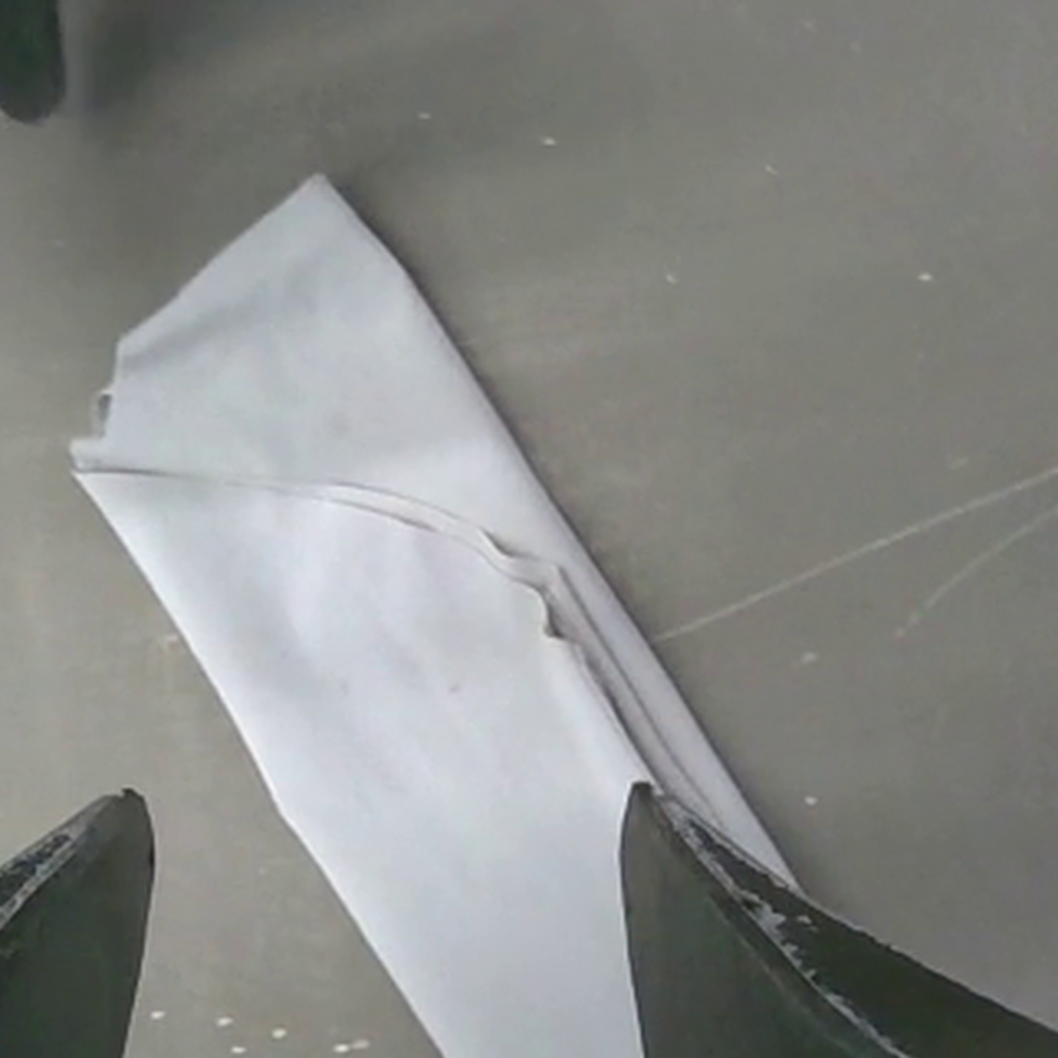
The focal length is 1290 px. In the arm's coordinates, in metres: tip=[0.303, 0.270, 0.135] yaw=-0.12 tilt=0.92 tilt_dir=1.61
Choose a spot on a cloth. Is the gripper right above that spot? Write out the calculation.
Cloth: at (451, 701)
Spot straight below the gripper: (508, 769)
Gap right in the image ~ -0.012 m
Gap up in the image ~ 0.014 m
Image right, in the arm's axes = (cos(yaw), sin(yaw)) = (cos(-0.12), sin(-0.12)) = (0.993, -0.120)
Image up, in the arm's axes = (-sin(yaw), cos(yaw)) = (0.120, 0.993)
Move = gap right * image right + gap up * image up = -0.012 * (0.993, -0.120) + 0.014 * (0.120, 0.993) = (-0.010, 0.015) m
Goal = tip + move = (0.303, 0.270) + (-0.010, 0.015) = (0.293, 0.285) m
Length of the move = sqrt((-0.010)**2 + 0.015**2) = 0.018 m
Lined up (within 0.02 m)? 0.018 < 0.02, so yes
